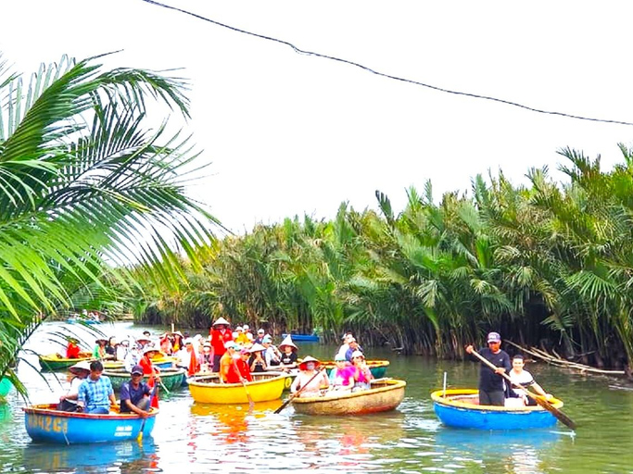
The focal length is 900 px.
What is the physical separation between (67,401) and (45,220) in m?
10.1

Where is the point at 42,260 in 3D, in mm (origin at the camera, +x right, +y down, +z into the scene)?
(-1888, 163, 6169)

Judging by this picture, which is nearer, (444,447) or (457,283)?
(444,447)

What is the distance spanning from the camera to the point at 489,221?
28.3 meters

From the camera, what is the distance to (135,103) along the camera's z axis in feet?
26.1

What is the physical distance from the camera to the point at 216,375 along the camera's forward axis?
77.6 ft

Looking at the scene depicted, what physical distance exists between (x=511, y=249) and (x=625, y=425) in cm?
984

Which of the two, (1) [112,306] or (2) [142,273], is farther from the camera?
(1) [112,306]

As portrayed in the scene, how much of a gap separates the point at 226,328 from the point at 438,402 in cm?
978

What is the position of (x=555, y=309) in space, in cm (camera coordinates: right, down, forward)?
(733, 223, 2759)

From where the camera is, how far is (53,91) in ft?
23.5

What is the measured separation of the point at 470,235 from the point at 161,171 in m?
24.4

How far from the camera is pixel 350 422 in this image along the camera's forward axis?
1889 cm

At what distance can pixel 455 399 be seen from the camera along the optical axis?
18954 millimetres

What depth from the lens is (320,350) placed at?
1630 inches

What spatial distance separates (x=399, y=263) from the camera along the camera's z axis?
33.0 metres

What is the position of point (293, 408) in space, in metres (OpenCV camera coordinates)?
(-0.54, 4.01, 20.95)

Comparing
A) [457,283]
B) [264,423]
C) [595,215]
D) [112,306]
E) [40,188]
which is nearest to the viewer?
[40,188]

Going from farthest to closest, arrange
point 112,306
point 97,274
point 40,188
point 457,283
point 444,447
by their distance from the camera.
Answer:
point 457,283 > point 444,447 > point 112,306 > point 97,274 > point 40,188

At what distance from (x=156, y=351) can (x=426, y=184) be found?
1230 centimetres

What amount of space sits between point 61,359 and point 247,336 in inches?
274

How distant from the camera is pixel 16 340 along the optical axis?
9.93 meters

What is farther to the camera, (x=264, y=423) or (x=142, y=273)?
(x=264, y=423)
